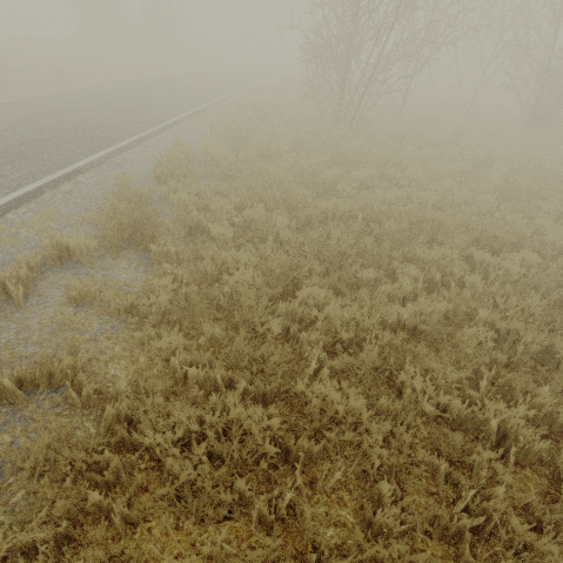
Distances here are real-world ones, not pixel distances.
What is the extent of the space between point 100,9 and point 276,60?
26.1m

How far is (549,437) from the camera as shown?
4.13m

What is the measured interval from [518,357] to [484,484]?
6.49 feet

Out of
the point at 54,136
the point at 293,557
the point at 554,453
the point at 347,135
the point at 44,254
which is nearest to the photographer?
the point at 293,557

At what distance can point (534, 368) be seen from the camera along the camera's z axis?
16.7 feet

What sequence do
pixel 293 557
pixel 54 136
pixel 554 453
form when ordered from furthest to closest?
1. pixel 54 136
2. pixel 554 453
3. pixel 293 557

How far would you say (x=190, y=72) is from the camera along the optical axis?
3087 centimetres

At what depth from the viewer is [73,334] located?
429cm

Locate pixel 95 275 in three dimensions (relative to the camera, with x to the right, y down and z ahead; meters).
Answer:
(-2.78, -0.07, 5.39)

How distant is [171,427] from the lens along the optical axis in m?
3.28

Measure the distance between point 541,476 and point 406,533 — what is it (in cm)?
163

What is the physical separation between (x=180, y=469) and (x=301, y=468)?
1.12 metres

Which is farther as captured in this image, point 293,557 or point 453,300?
point 453,300

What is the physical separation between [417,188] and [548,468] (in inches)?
311

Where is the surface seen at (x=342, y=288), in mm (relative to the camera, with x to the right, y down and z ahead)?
(878, 130, 5684)

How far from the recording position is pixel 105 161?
32.5ft

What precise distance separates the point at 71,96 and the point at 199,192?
506 inches

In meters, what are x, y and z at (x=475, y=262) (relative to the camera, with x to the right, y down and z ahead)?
(3.37, -0.29, 7.01)

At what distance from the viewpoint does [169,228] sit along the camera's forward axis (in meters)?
7.01

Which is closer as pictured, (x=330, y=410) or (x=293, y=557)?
(x=293, y=557)

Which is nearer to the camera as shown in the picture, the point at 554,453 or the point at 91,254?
the point at 554,453

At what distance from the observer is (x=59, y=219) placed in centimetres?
683
